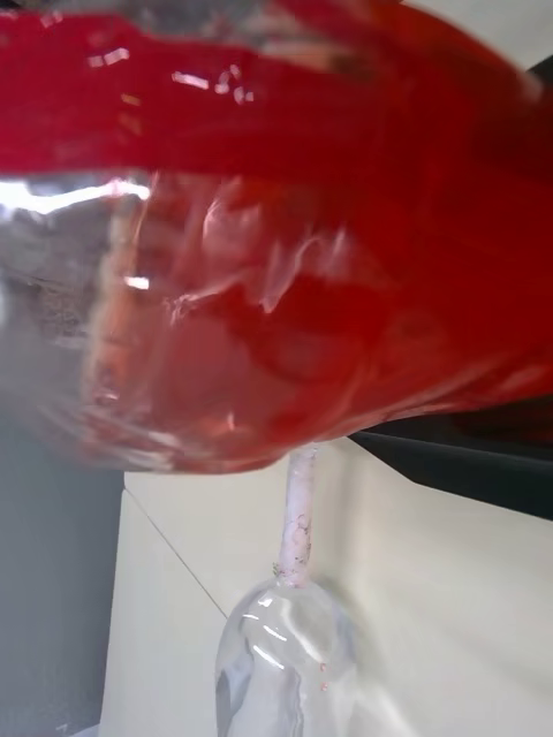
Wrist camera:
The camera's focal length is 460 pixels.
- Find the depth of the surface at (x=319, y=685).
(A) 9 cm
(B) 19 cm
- B
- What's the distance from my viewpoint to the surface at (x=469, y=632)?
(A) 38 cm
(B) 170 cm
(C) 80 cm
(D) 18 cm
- D
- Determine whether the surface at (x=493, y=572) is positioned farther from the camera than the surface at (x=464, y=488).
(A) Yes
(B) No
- A
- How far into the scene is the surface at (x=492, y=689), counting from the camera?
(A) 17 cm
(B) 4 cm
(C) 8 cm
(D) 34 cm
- A
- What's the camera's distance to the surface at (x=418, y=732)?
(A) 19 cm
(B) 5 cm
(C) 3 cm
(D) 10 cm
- A
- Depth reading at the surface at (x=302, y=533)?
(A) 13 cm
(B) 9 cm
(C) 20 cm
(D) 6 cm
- C
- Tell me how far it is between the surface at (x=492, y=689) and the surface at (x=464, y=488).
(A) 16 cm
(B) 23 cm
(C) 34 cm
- A
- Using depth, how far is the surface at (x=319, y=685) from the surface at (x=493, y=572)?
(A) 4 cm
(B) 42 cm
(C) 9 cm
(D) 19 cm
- C
